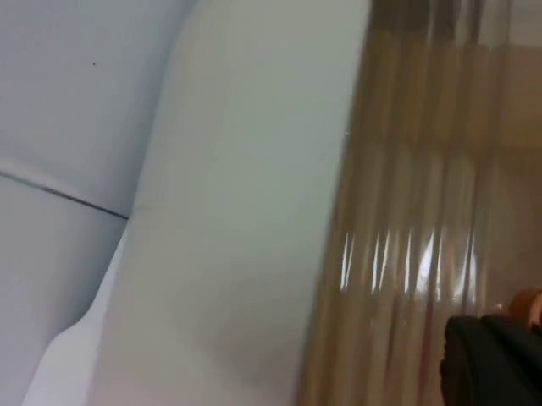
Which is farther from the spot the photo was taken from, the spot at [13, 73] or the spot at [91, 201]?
spot at [91, 201]
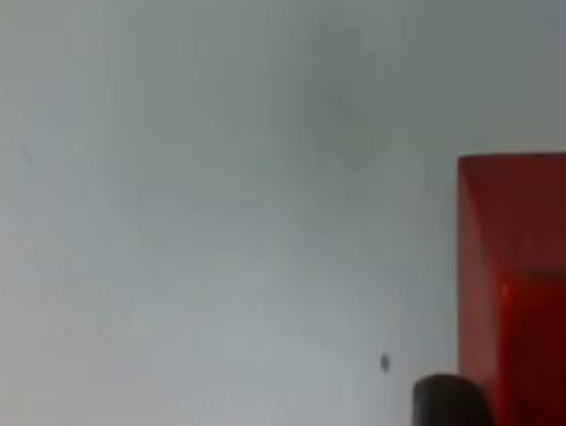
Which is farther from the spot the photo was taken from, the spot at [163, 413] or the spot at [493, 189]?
spot at [163, 413]
